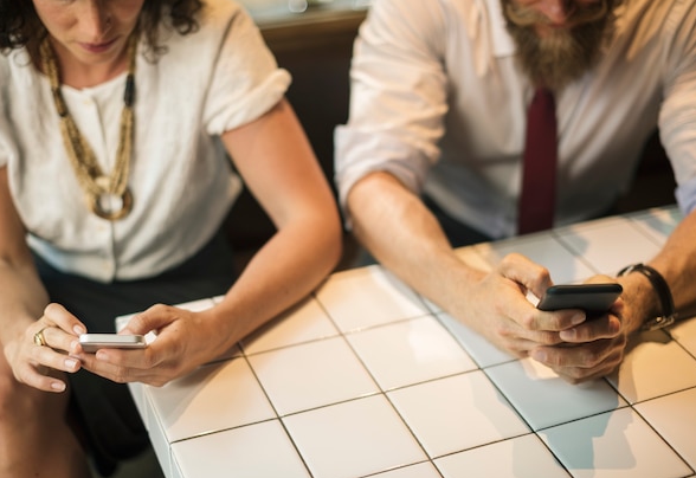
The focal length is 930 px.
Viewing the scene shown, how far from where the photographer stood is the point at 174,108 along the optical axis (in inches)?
65.8

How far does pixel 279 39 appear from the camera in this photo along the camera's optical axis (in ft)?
6.93

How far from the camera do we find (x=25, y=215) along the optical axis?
1.67 metres

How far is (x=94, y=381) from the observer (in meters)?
1.69

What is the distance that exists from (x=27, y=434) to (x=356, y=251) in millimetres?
853

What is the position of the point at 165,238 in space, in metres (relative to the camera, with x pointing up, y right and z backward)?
(0.00, -0.35, -1.79)

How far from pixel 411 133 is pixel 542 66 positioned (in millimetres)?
288

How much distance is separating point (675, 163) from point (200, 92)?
0.89m

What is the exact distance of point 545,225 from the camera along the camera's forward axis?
201cm

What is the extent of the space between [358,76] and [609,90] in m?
0.51

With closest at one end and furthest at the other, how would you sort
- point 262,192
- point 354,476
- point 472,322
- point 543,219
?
point 354,476 → point 472,322 → point 262,192 → point 543,219

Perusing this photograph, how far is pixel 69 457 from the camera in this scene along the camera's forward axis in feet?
4.79

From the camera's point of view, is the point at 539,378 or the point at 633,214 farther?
the point at 633,214

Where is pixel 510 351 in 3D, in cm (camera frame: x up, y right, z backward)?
(-17, 24, -139)

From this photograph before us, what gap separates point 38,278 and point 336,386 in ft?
2.03

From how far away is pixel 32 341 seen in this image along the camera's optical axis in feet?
4.38

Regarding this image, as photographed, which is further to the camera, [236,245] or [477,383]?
[236,245]

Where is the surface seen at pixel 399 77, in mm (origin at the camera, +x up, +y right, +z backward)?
(317, 101, -1827)

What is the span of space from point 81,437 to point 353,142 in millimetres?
760

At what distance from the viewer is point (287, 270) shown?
60.0 inches

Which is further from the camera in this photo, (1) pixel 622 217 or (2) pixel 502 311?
(1) pixel 622 217

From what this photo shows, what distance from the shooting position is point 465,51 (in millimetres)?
1863

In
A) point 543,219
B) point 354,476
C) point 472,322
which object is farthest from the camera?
point 543,219
